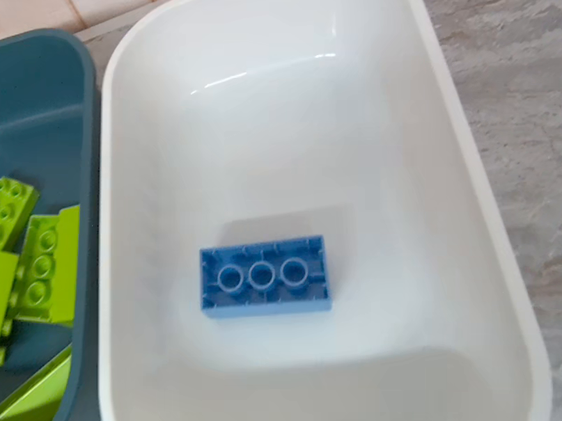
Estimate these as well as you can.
the white tub located at (367,115) distance to camera ... 30 cm.
pixel (108,377) distance to camera ... 19 cm.
pixel (118,282) distance to camera ... 21 cm.
